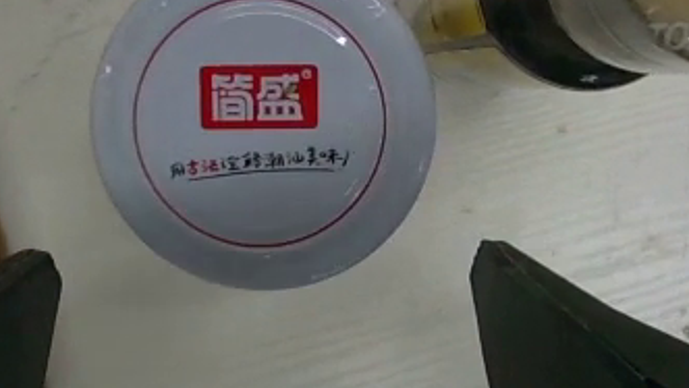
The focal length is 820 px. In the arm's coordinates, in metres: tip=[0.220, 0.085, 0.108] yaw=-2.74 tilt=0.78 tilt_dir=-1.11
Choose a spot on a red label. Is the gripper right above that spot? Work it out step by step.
Red label: at (241, 98)
Going straight down, the gripper lands at: (262, 264)
Offset right in the picture ≈ -0.004 m
Offset up in the picture ≈ 0.030 m
Picture right, in the arm's axes = (cos(yaw), sin(yaw)) = (cos(-2.74), sin(-2.74)) = (-0.920, -0.391)
Picture up, in the arm's axes = (-sin(yaw), cos(yaw)) = (0.391, -0.920)
Move = offset right × picture right + offset up × picture up = -0.004 × (-0.920, -0.391) + 0.030 × (0.391, -0.920) = (0.015, -0.026) m
Goal = tip + move = (0.220, 0.085) + (0.015, -0.026) = (0.235, 0.059) m
Length of the move = √(0.015² + (-0.026)²) = 0.030 m
Lined up (within 0.02 m)? 0.030 ≥ 0.02, so no
